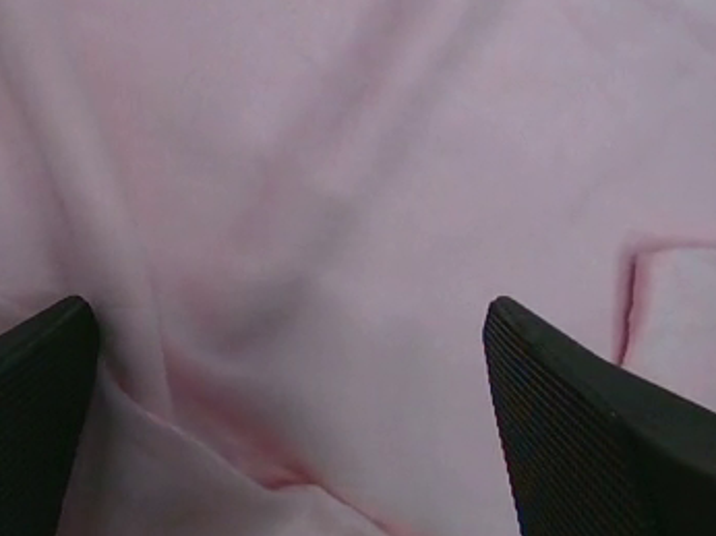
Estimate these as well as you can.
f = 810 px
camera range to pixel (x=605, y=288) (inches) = 8.5
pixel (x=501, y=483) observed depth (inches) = 7.9
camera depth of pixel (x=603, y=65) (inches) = 8.4
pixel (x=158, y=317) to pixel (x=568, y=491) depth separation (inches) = 1.9
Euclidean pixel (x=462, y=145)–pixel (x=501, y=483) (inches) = 3.2
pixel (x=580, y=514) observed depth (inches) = 4.0
